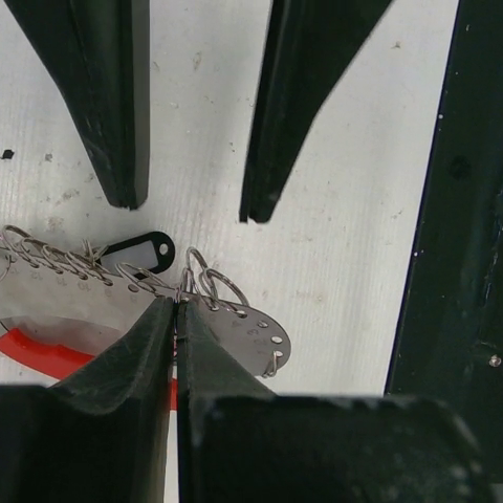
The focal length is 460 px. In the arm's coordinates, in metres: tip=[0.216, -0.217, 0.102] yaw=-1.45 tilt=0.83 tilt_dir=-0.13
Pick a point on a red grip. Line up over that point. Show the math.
Red grip: pixel (48, 358)
Going straight down, the gripper lands at: (139, 275)
Offset right in the picture ~ -0.045 m
Offset up in the picture ~ -0.035 m
Picture right, in the arm's axes = (cos(yaw), sin(yaw)) = (cos(-1.45), sin(-1.45)) = (0.121, -0.993)
Picture up, in the arm's axes = (-sin(yaw), cos(yaw)) = (0.993, 0.121)
Move = offset right * picture right + offset up * picture up = -0.045 * (0.121, -0.993) + (-0.035) * (0.993, 0.121) = (-0.040, 0.040) m
New position = tip + move = (0.216, -0.217) + (-0.040, 0.040) = (0.176, -0.177) m
Distance to move = sqrt((-0.040)**2 + 0.040**2) = 0.057 m
Lined up before moving (within 0.02 m)? 0.057 >= 0.02, so no
